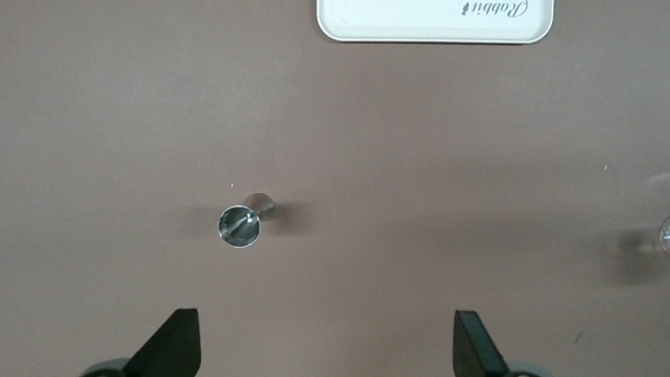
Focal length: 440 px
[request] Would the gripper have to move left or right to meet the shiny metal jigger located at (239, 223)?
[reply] I'd say left.
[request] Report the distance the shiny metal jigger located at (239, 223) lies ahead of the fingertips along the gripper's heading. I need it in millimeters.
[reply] Around 324mm forward.
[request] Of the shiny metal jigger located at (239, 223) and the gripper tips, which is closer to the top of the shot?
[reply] The shiny metal jigger located at (239, 223) is nearer the top of the shot than the gripper tips.
